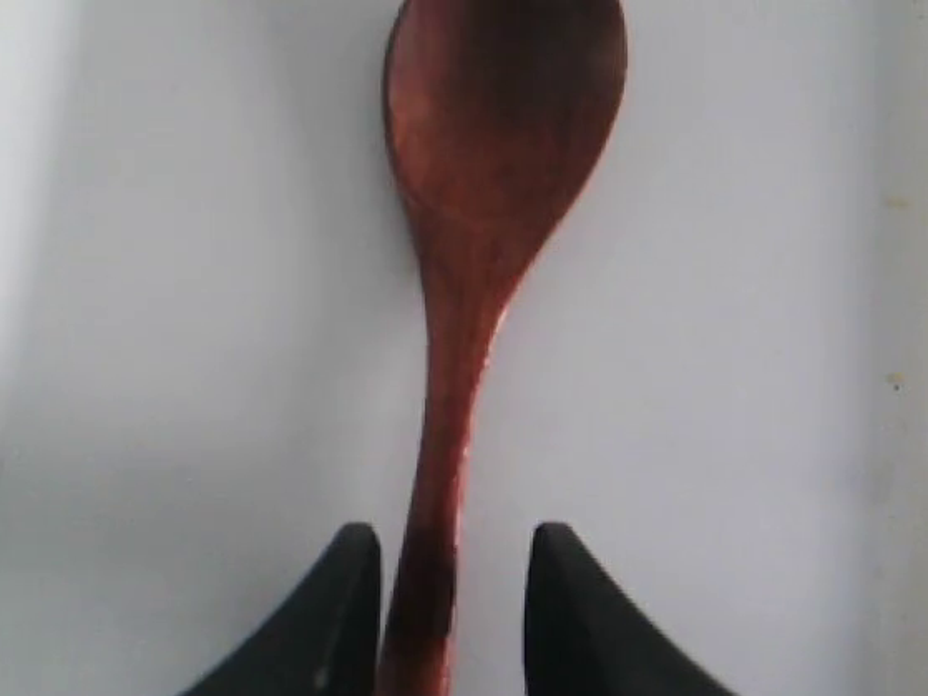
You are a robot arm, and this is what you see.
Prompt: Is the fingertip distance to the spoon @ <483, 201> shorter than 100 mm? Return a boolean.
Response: True

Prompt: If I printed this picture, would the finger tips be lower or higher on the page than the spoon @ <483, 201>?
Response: Lower

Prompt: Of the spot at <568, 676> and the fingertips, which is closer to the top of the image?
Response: The fingertips

